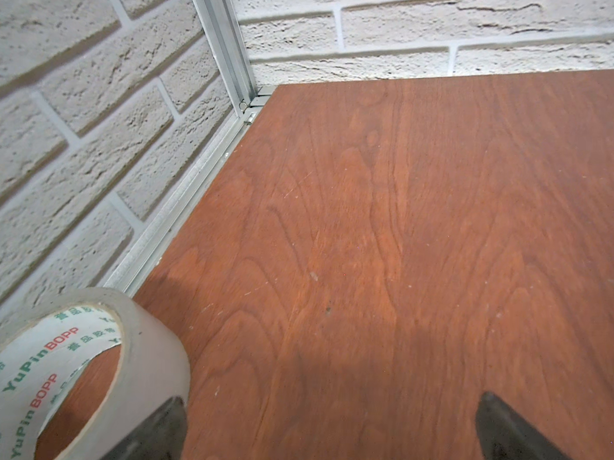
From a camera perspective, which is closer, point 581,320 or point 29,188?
point 581,320

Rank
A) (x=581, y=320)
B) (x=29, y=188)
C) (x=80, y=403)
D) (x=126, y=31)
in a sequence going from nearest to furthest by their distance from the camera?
(x=581, y=320)
(x=80, y=403)
(x=29, y=188)
(x=126, y=31)

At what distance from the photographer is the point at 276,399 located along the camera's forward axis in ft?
0.519

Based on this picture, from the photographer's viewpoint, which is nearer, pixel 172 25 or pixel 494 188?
pixel 494 188

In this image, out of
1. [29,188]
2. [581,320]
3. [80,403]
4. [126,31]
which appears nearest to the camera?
[581,320]

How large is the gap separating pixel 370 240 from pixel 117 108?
26.2cm

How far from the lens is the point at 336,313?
0.182m

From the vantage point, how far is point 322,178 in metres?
0.269

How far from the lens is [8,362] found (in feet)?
0.556

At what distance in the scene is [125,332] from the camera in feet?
0.501

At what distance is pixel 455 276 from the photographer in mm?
179

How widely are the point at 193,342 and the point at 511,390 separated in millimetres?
180

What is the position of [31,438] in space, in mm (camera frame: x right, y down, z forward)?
(-151, 109, 175)

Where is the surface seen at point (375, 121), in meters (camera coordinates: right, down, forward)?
(0.074, -0.108, 0.310)

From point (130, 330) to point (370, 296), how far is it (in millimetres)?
131

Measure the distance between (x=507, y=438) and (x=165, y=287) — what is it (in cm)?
21.7

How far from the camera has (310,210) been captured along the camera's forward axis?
0.245m

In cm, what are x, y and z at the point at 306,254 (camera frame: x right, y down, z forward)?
(0.1, 1.7, 21.7)

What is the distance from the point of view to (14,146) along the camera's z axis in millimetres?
223

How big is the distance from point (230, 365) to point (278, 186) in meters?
0.150

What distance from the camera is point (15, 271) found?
0.228 meters

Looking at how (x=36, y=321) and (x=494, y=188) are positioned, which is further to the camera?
(x=494, y=188)

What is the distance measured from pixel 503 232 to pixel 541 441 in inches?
6.09
